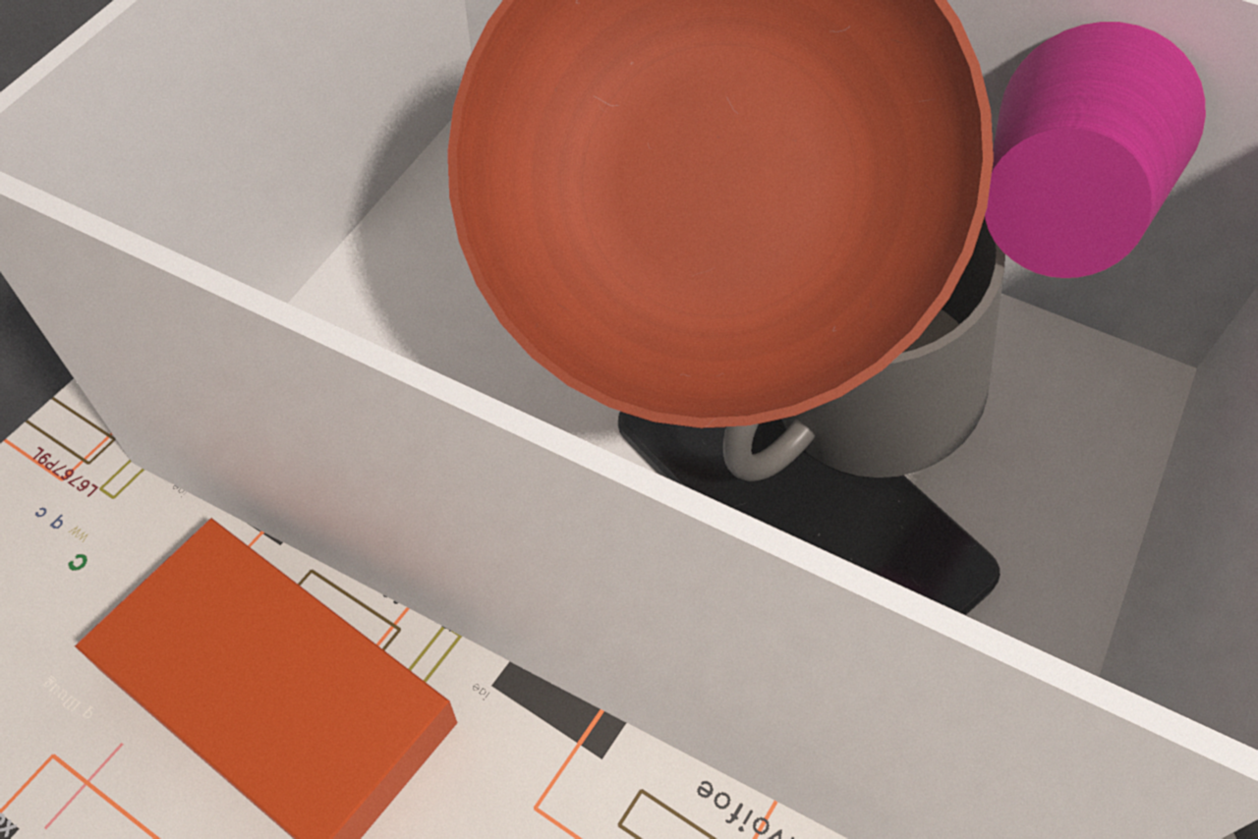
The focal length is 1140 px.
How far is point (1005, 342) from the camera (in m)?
0.50
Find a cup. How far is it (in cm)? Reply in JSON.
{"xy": [1091, 146], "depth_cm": 33.9}
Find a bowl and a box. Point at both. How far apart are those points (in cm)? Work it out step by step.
Bowl: pixel (718, 193), depth ≈ 38.8 cm
Box: pixel (270, 687), depth ≈ 39.1 cm
Difference across the image ≈ 22.7 cm
Depth difference = 39.1 − 38.8 = 0.3 cm
Distance = √(difference across the image² + depth difference²) = √(22.7² + 0.3²) = 22.7 cm
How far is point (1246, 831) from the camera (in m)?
0.38
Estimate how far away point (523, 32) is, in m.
0.37
